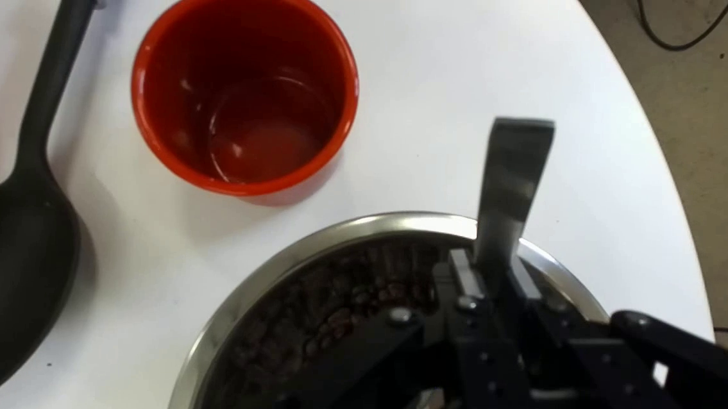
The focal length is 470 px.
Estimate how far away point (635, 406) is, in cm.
8.6
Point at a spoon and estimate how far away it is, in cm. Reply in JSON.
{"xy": [31, 218], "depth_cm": 24.0}
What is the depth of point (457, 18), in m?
0.293
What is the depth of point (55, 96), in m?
0.247
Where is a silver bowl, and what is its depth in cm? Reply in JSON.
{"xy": [410, 223], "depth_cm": 20.3}
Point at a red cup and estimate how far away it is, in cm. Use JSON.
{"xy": [245, 74], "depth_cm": 26.3}
